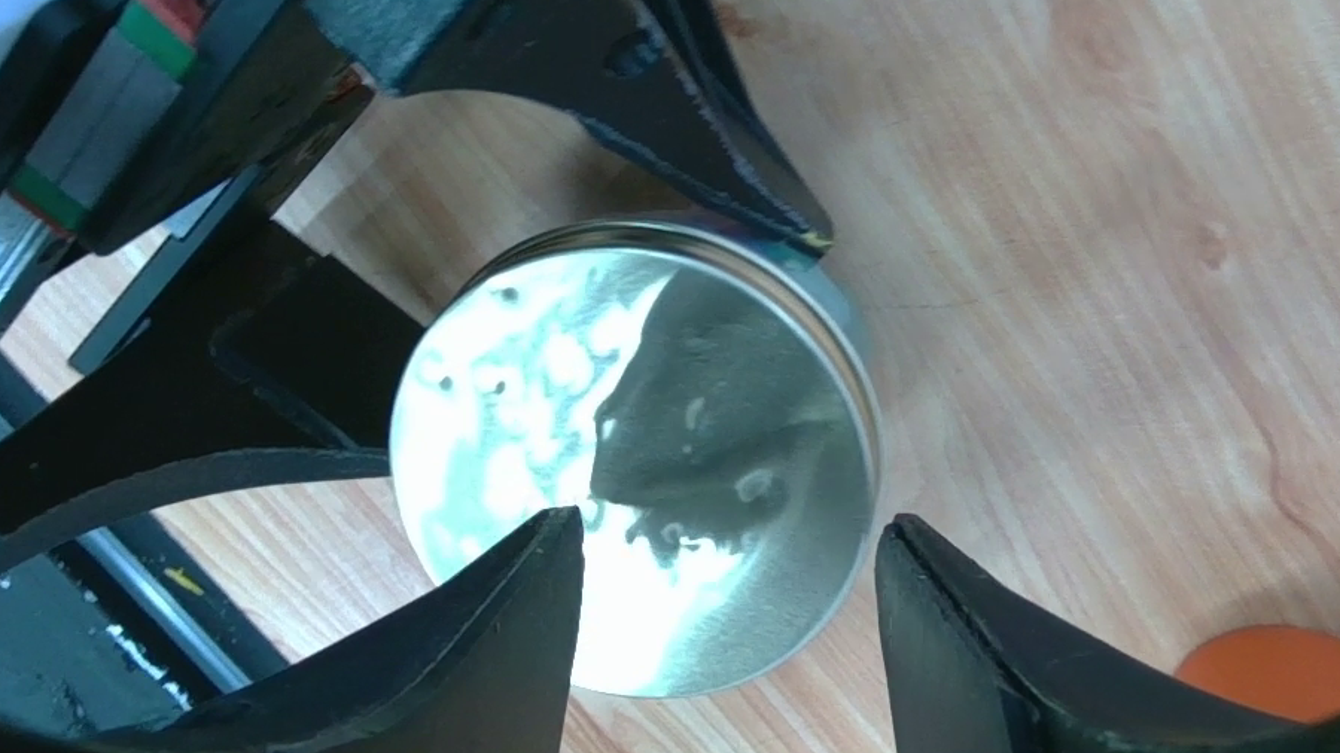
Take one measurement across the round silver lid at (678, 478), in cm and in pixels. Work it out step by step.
True span ≈ 8.0 cm
Endpoints: (450, 307), (842, 601)
Apparent span = √((842 − 450)² + (601 − 307)²) = 490 px
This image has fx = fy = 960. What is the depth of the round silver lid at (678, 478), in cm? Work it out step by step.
Depth = focal length × true span / apparent span = 960 × 8.0 / 490 = 15.7 cm
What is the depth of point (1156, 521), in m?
0.218
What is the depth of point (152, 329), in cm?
16.6
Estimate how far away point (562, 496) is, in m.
0.161
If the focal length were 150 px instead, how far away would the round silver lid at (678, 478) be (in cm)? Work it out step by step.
Depth = focal length × true span / apparent span = 150 × 8.0 / 490 = 2.4 cm
